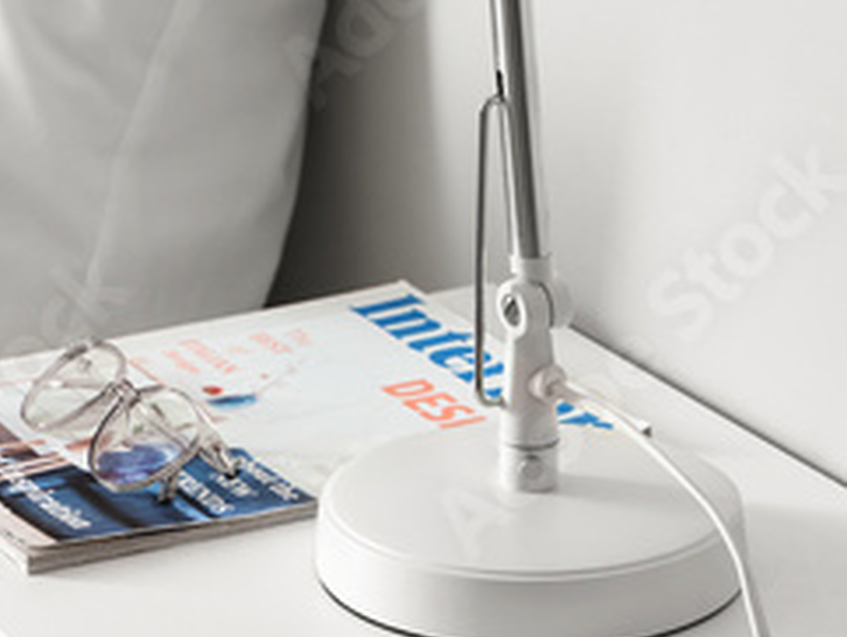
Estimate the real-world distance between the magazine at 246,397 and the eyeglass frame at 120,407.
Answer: 0.07 meters
